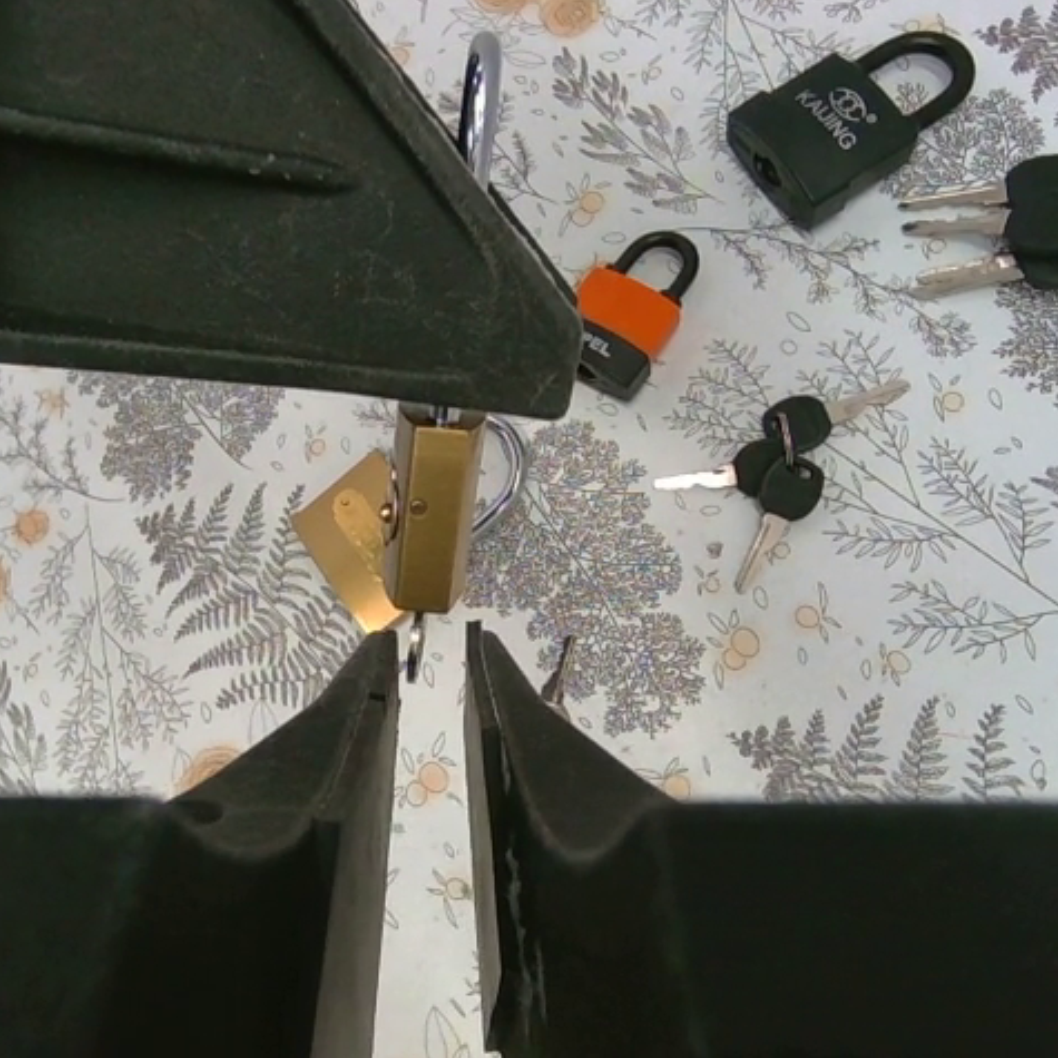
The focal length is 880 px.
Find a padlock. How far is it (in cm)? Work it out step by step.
Location: (818, 139)
Endpoints: (756, 181), (951, 40)
Apparent span = sqrt((951 - 756)^2 + (181 - 40)^2) = 241 px
Physical span: about 9.1 cm
Depth = focal length * physical span / apparent span = 880 * 9.1 / 241 = 33.2 cm
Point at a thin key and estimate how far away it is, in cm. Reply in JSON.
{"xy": [747, 471], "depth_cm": 33.3}
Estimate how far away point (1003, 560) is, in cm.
30.6
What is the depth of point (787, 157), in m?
0.335
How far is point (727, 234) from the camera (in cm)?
36.4
